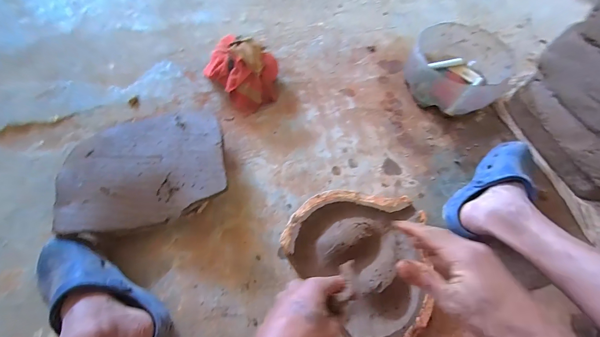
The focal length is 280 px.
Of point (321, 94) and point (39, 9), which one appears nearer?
point (321, 94)

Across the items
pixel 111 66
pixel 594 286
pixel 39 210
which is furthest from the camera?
pixel 111 66

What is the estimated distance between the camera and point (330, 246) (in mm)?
503

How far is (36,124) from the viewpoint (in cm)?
67.7

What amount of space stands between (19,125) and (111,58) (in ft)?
0.90

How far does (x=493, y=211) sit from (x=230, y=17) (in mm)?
893

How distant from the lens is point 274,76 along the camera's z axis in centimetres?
73.3

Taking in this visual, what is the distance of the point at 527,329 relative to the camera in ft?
0.80

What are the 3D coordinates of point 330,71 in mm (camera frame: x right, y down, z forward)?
(86, -276, 791)

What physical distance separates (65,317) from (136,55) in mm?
671

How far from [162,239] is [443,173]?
637mm

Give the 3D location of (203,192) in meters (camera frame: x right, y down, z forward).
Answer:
(-0.182, 0.046, 0.527)

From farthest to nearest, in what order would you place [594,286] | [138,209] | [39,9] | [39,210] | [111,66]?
1. [39,9]
2. [111,66]
3. [39,210]
4. [138,209]
5. [594,286]

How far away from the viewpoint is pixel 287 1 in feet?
3.13

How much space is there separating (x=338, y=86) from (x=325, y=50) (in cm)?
14.8

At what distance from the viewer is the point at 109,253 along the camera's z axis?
0.52 metres

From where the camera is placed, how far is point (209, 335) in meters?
0.48

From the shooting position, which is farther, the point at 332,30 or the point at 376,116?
the point at 332,30

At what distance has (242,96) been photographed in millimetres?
694

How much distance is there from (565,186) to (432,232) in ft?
1.71

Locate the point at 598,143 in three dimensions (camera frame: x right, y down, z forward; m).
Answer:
(0.576, -0.048, 0.539)

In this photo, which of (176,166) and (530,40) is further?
(530,40)

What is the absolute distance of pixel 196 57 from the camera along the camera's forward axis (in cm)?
80.1
